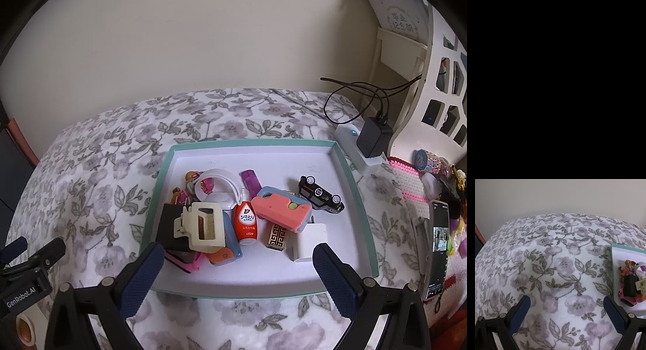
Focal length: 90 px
Is point (604,261) nearer to the camera than point (576,207), or the other way round? Use a full sentence.
Answer: Of point (576,207) and point (604,261), the lower depth value goes to point (604,261).
Okay, the white blanket at (543,273) versus point (538,209): which one's closer to the camera? Use a full sentence.
Answer: Between the white blanket at (543,273) and point (538,209), the lens is nearest to the white blanket at (543,273).
In this picture, how far from the camera is point (544,204)? Tell me briefly.
Answer: Point (544,204) has a depth from the camera of 52.0cm.
For point (568,236) and point (544,273), which is farther from the camera? Use a full sentence.
Answer: Depth comparison of point (568,236) and point (544,273): the farther is point (568,236).
Taking depth into account, what's the distance between the white blanket at (543,273) and point (568,236)? Use a full sentence.
Answer: The distance separating the white blanket at (543,273) and point (568,236) is roughly 18.7cm.
What's the depth to point (561,257)? Use a full sentence.
Answer: The distance between the camera and point (561,257) comes out to 31.0cm.
what is distance between point (561,257) and point (576,207)
Tell me briefly.
Answer: From point (561,257) to point (576,207) it is 37.5cm.
